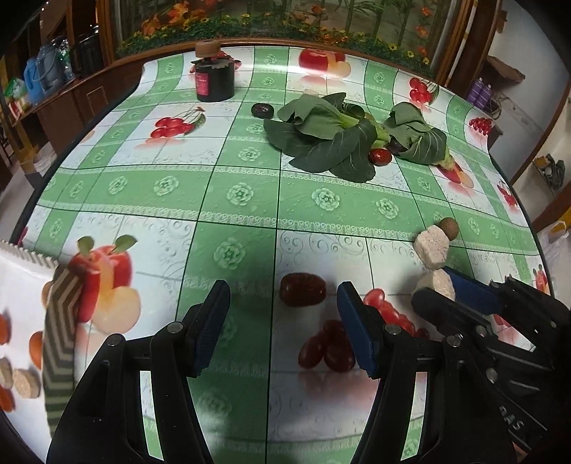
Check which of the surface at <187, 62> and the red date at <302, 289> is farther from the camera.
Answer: The surface at <187, 62> is further.
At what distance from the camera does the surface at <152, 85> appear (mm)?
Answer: About 292 millimeters from the camera.
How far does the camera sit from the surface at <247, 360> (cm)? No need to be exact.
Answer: 11 centimeters, roughly.
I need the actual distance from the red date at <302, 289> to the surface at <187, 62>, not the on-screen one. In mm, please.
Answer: Close to 426 millimeters.
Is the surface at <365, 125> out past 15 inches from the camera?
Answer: No
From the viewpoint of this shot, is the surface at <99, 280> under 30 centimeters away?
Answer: Yes
